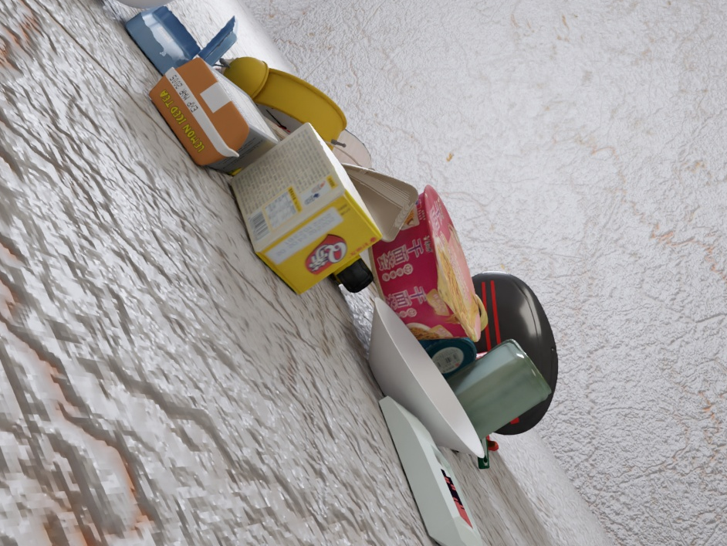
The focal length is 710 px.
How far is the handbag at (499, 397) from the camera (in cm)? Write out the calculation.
Edges: (464, 412), (534, 364)
Real size across the line of sight ≈ 9.4 cm
Apparent size = √((534 - 464)² + (412 - 364)²) = 85 px
Distance = focal length × real size / apparent size = 710 × 9.4 / 85 = 78.5 cm
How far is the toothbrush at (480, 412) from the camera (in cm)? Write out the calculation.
Edges: (475, 358), (484, 469)
Real size across the line of sight ≈ 13.6 cm
Apparent size = √((484 - 475)² + (469 - 358)²) = 111 px
Distance = focal length × real size / apparent size = 710 × 13.6 / 111 = 87.0 cm
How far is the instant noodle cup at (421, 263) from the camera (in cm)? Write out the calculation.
Edges: (421, 192), (479, 341)
Real size across the line of sight ≈ 17.5 cm
Apparent size = √((479 - 421)² + (341 - 192)²) = 160 px
Distance = focal length × real size / apparent size = 710 × 17.5 / 160 = 77.7 cm
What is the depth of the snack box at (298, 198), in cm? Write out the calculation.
Edges: (256, 159), (342, 271)
Real size across the line of sight ≈ 11.2 cm
Apparent size = √((342 - 256)² + (271 - 159)²) = 141 px
Distance = focal length × real size / apparent size = 710 × 11.2 / 141 = 56.4 cm
